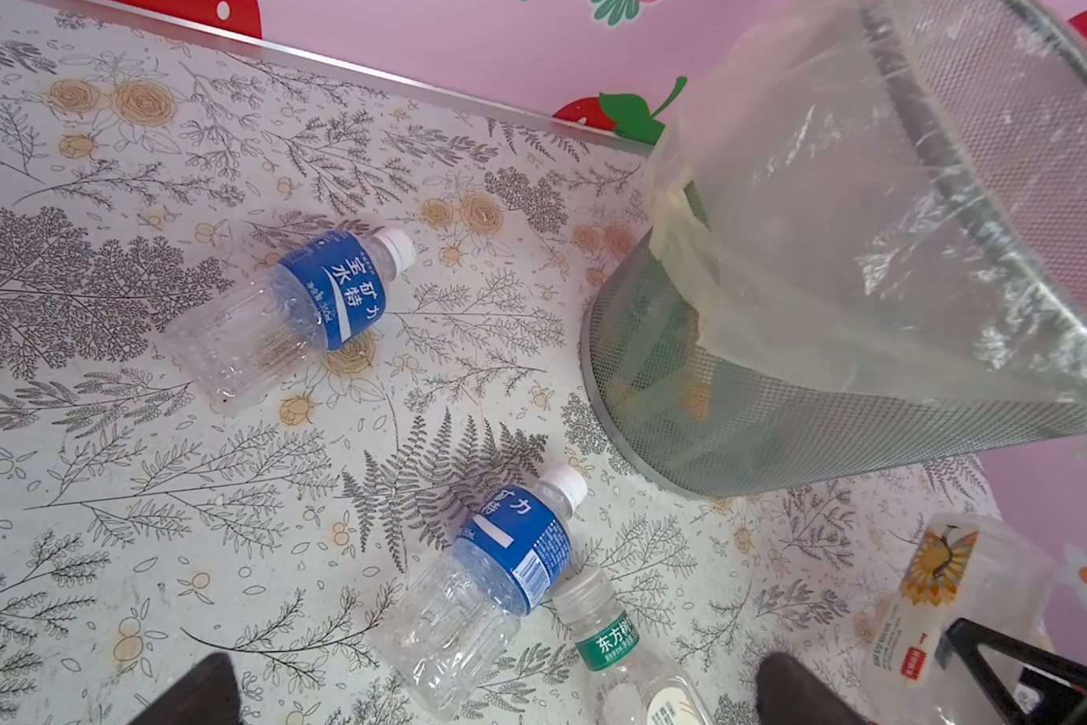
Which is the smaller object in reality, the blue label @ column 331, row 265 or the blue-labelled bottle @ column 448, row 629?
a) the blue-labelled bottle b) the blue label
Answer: b
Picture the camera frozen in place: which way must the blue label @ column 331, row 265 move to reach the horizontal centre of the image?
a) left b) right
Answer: b
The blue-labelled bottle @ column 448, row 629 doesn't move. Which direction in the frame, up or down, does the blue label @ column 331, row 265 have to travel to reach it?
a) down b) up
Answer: a
